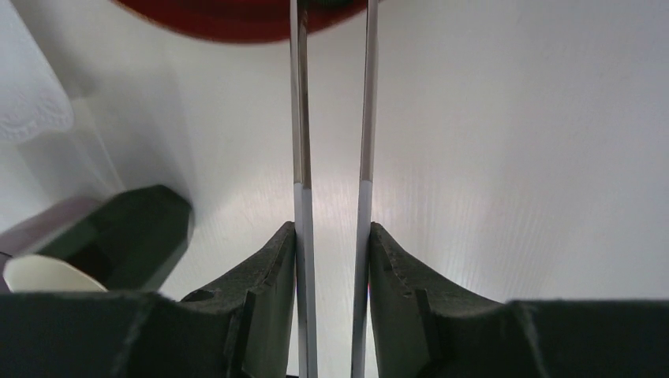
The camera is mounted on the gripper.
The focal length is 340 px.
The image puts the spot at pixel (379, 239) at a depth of 4.6in.
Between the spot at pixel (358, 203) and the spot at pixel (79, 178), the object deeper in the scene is the spot at pixel (79, 178).
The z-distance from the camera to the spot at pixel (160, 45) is 9.4in.
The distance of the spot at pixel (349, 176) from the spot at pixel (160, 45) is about 6.5in.
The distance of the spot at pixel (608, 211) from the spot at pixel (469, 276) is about 4.5in.
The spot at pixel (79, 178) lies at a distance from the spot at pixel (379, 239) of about 12.8in.
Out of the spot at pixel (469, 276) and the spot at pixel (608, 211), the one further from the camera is the spot at pixel (469, 276).
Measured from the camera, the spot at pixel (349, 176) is 10.5in away.
